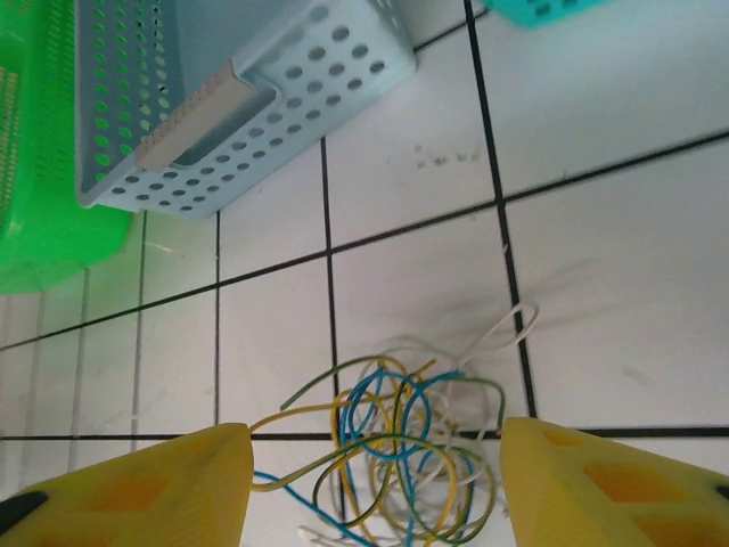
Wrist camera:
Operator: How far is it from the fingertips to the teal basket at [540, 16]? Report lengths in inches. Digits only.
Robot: 7.5
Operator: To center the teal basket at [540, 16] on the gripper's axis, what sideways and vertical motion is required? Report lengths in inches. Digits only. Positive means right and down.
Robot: (2.9, -3.4)
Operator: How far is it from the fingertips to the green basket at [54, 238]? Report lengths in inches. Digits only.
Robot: 13.4
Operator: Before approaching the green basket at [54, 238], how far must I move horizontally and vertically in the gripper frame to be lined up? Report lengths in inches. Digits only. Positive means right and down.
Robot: (-9.2, 2.0)
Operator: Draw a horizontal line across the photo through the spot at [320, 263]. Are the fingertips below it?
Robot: yes
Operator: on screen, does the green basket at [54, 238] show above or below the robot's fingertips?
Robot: above
